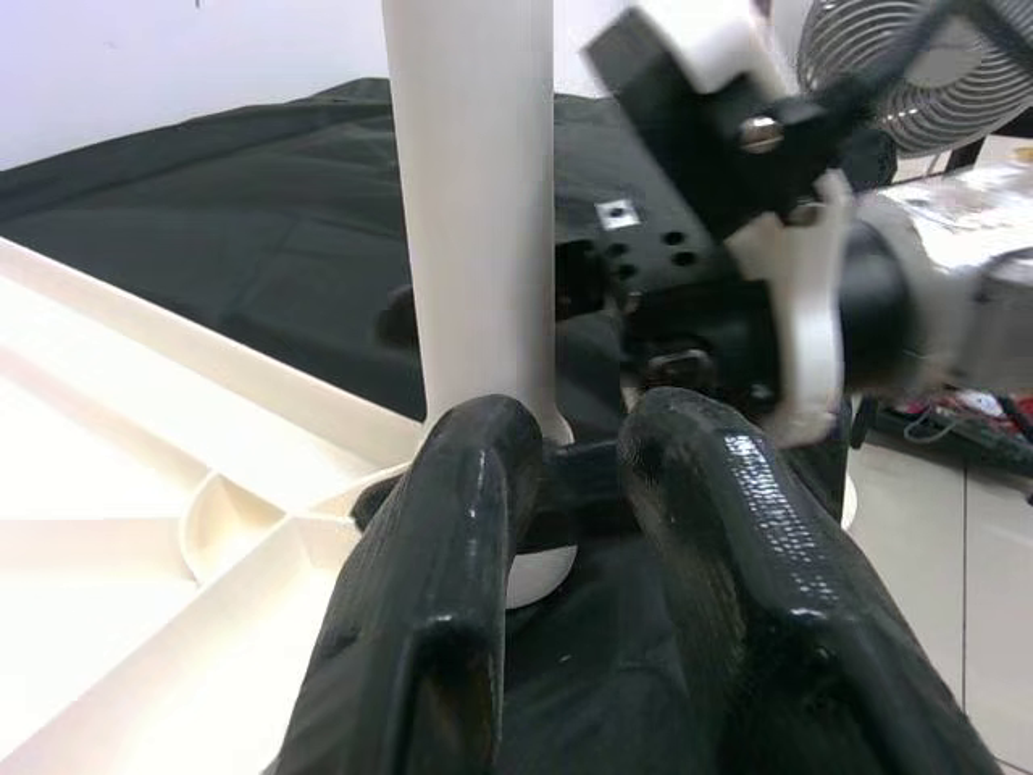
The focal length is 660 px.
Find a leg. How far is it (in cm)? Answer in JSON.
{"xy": [476, 192], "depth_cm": 13.8}
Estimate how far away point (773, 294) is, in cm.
15.0
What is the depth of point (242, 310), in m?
0.332
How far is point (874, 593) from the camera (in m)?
0.058
